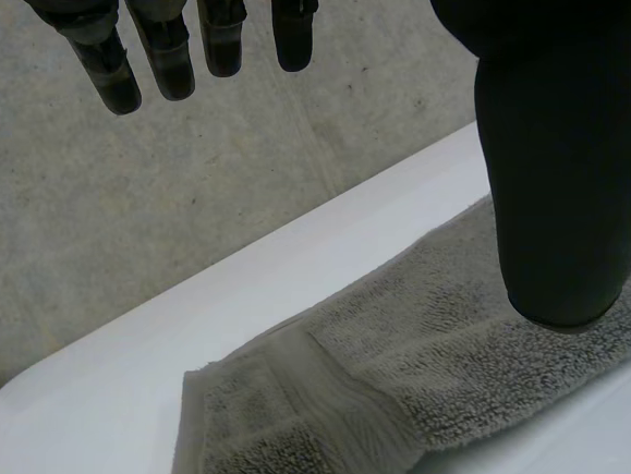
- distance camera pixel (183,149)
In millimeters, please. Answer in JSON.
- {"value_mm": 620}
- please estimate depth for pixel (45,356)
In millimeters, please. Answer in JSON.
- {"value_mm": 592}
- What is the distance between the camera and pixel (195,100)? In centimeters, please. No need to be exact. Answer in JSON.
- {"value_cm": 61}
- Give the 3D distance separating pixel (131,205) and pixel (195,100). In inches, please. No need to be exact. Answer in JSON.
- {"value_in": 7}
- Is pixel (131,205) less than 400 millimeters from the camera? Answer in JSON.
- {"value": false}
